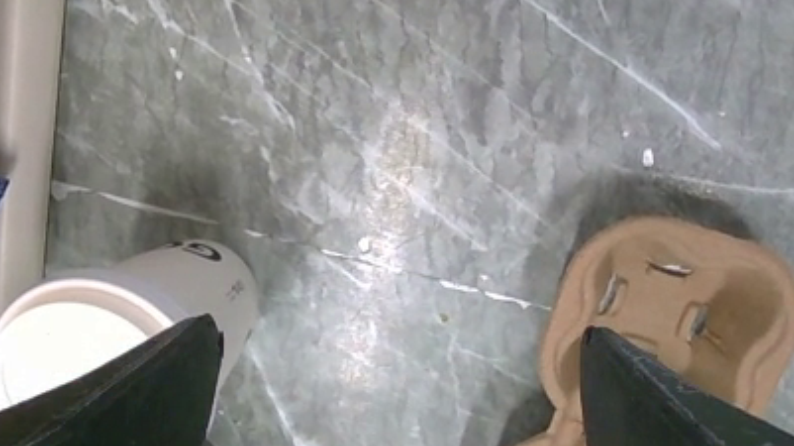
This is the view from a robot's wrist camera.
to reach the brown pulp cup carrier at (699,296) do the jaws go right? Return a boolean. True
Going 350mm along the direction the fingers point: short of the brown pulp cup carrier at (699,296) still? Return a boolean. False
